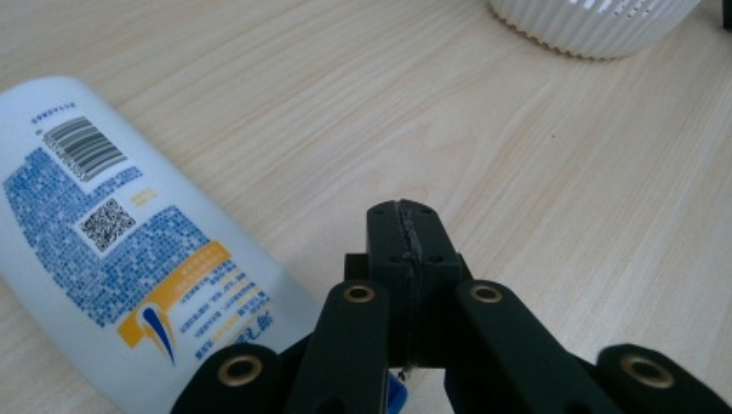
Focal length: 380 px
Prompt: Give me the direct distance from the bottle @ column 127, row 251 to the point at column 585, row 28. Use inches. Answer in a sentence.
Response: A string stretched from the bottle @ column 127, row 251 to the point at column 585, row 28 would measure 10 inches.

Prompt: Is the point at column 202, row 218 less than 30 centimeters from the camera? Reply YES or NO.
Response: YES.

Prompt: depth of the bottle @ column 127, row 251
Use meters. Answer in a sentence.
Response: Seen from the camera, the bottle @ column 127, row 251 lies at a depth of 0.11 meters.

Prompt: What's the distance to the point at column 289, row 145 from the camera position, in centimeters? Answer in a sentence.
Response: Looking through the camera, the point at column 289, row 145 is about 17 centimeters away.

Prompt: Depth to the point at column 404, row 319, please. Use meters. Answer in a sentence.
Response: From the lens, the point at column 404, row 319 is about 0.08 meters away.

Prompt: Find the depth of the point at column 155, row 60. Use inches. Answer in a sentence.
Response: From the viewpoint of this photo, the point at column 155, row 60 is 7 inches away.

